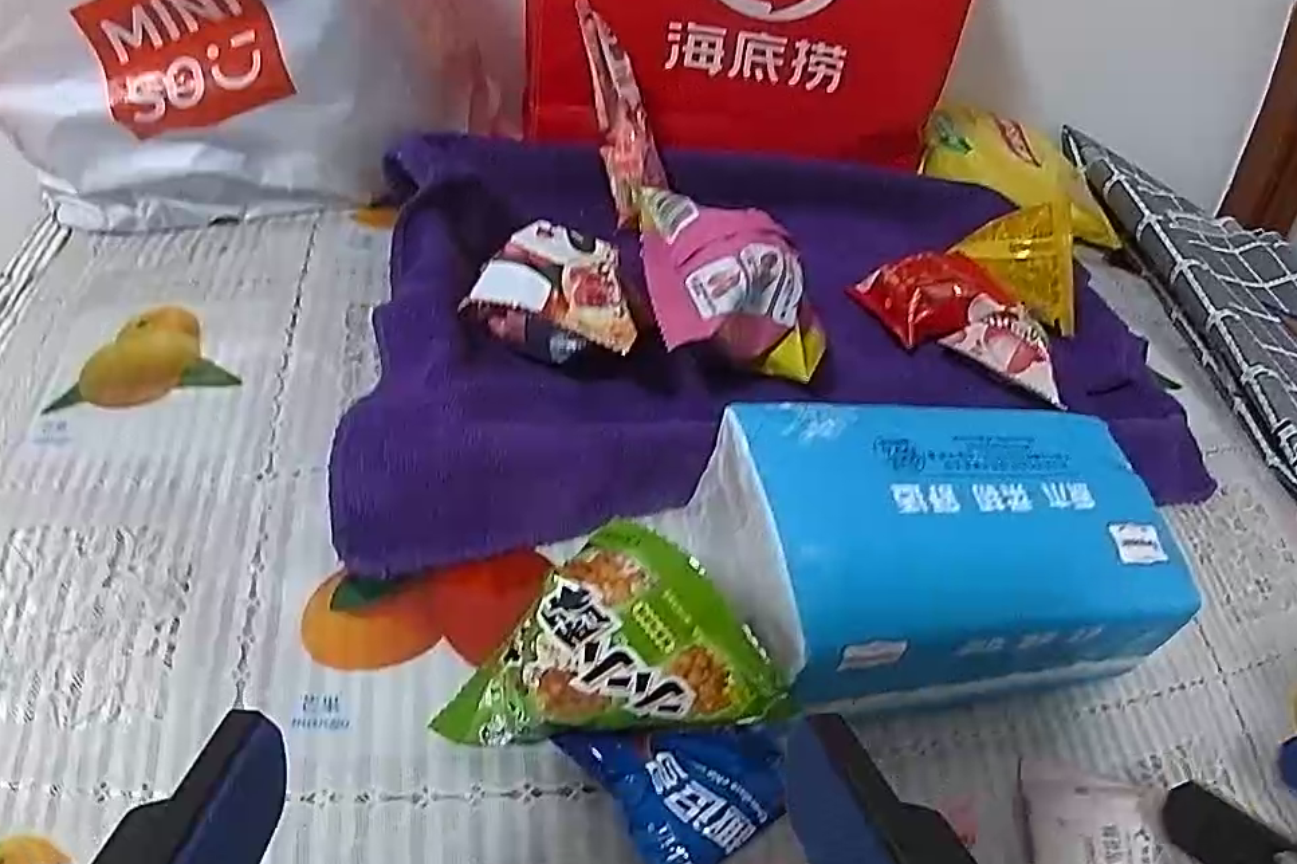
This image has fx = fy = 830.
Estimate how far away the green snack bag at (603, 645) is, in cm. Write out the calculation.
Physical size ≈ 4.9 cm
Edge pixels: (595, 533), (610, 730)
Size in the image = √((610 − 595)² + (730 − 533)²) = 198 px
Depth = focal length × physical size ÷ size in the image = 830 × 4.9 ÷ 198 = 20.5 cm
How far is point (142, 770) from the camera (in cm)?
20.8
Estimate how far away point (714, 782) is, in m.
0.20
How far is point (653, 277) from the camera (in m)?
0.28
